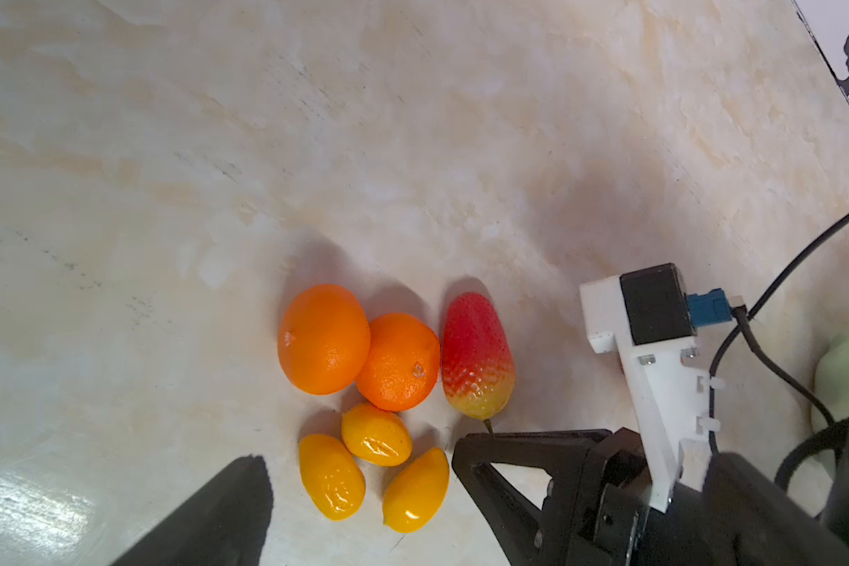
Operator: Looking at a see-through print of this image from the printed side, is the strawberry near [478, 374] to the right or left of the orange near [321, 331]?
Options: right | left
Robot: right
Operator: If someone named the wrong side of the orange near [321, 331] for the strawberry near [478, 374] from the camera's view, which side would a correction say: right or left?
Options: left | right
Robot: right
